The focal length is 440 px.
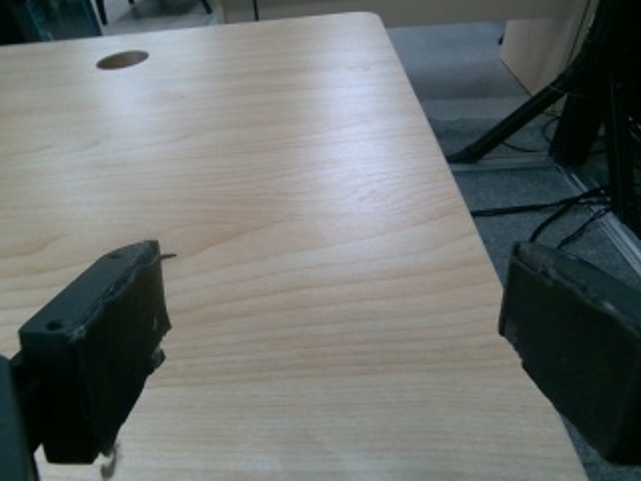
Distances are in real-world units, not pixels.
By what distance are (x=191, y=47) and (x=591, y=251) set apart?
3.544 ft

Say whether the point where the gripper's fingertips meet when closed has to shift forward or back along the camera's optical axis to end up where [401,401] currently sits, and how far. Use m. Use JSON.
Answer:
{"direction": "forward", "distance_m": 0.027}

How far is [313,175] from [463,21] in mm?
1513

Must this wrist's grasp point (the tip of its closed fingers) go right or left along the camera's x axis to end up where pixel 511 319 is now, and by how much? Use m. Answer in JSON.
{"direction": "right", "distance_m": 0.037}

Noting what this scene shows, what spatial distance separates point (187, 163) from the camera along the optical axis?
10.02 inches

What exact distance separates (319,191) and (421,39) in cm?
240.5

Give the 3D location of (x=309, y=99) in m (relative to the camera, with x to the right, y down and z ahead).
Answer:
(-0.008, -0.101, 0.310)

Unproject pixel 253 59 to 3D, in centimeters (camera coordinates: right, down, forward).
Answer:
(-5.9, -15.9, 37.7)

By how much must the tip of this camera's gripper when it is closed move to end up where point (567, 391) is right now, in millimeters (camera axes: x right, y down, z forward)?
(40, 20, -35)

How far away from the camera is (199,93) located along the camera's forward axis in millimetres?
331

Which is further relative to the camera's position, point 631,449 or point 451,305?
point 451,305

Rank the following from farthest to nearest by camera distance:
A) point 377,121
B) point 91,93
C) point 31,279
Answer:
1. point 91,93
2. point 377,121
3. point 31,279

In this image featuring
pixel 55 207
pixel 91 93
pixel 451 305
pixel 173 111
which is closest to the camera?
pixel 451 305

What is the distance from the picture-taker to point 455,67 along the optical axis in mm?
2020

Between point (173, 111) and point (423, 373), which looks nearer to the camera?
point (423, 373)

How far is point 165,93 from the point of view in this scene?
335mm

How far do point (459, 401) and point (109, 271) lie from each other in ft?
0.366

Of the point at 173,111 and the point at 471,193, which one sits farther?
the point at 471,193

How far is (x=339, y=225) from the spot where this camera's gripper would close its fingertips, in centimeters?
9.4

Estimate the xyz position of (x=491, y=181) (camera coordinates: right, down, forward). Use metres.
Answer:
(0.519, -0.180, 1.353)

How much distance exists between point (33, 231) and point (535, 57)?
6.404 ft

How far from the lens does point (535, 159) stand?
142.8cm

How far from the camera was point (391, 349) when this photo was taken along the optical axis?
0.504 ft

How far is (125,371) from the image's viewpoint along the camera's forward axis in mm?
75

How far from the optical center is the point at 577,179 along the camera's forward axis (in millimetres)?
1340

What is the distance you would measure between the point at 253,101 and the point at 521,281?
0.266m

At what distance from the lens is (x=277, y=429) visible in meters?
0.134
